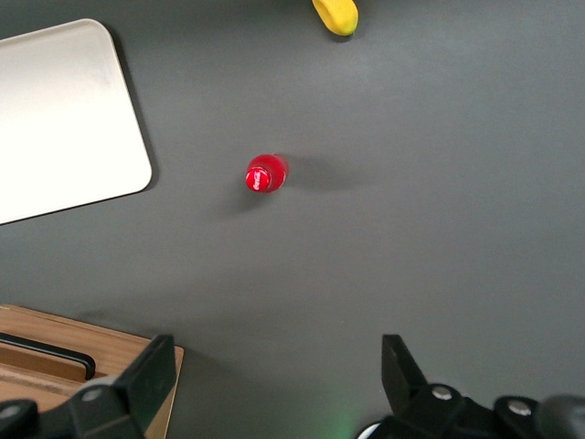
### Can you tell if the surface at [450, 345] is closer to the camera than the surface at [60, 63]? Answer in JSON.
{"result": false}

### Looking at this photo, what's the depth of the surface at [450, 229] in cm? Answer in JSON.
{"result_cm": 59.6}

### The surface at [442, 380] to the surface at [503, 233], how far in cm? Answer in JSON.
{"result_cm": 29.1}

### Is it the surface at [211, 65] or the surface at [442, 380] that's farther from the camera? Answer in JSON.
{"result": "surface at [442, 380]"}

